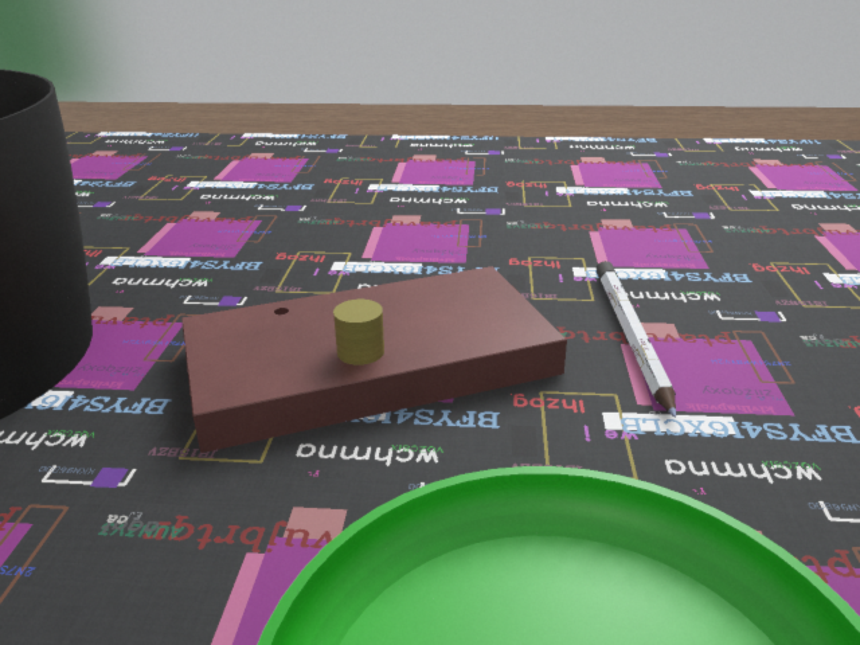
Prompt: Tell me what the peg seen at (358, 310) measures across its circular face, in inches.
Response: about 0.9 inches

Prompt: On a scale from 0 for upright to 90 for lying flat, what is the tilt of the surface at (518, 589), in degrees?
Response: about 90°

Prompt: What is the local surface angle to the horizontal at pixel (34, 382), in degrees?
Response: about 82°

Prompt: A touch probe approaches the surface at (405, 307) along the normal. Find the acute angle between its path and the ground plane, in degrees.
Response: about 90°

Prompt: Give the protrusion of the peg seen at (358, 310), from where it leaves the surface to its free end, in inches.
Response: about 0.9 inches

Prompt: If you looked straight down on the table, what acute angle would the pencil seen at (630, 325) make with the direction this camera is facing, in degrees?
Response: about 1°

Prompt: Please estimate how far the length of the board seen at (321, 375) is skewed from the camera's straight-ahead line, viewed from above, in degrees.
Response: about 71°

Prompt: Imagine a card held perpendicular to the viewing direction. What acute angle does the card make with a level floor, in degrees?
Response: about 60°

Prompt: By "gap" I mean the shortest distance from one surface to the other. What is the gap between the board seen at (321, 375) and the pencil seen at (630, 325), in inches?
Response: about 1.4 inches

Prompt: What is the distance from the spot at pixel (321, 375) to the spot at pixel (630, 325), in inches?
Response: about 6.3 inches

